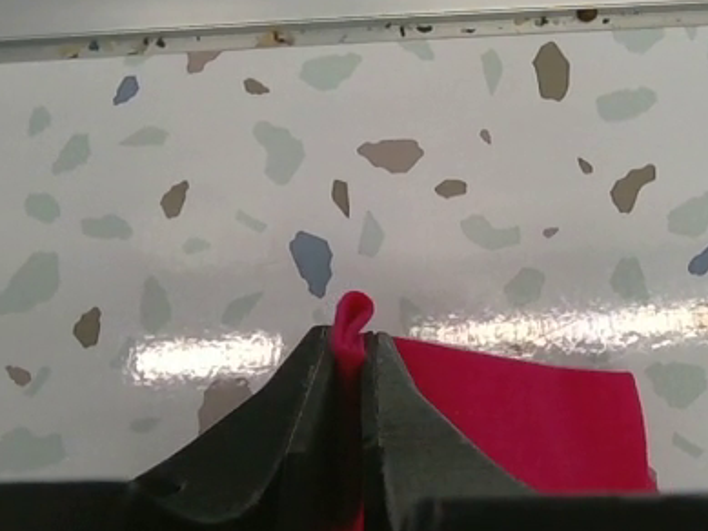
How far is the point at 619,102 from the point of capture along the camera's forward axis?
0.23 m

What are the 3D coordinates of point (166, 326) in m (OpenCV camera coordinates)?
(-0.059, 0.019, 0.230)

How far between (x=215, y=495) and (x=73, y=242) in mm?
182

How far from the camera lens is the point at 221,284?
0.756 ft

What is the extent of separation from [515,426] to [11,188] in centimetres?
17.5

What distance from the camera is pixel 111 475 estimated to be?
0.742ft

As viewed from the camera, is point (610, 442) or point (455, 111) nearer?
point (610, 442)

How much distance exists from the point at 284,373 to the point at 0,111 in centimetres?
17.4

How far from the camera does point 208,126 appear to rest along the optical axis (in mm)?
235

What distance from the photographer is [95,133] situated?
9.26 inches

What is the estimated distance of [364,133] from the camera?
0.766 feet

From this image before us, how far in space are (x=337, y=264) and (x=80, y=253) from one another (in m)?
0.08

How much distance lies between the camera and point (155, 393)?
0.23 meters

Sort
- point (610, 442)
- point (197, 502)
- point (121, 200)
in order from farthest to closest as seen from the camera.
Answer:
point (121, 200)
point (610, 442)
point (197, 502)

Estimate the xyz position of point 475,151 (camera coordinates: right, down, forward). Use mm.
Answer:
(40, -38, 232)

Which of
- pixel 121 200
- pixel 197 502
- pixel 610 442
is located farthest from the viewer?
pixel 121 200

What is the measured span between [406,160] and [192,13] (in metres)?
0.09

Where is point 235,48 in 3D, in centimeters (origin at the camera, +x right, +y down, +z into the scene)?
(-4.1, -7.5, 24.3)

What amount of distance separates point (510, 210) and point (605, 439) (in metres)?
0.08

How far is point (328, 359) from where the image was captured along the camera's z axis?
0.13 metres

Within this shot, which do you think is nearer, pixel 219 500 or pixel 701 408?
pixel 219 500

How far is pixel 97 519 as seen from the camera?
41 millimetres
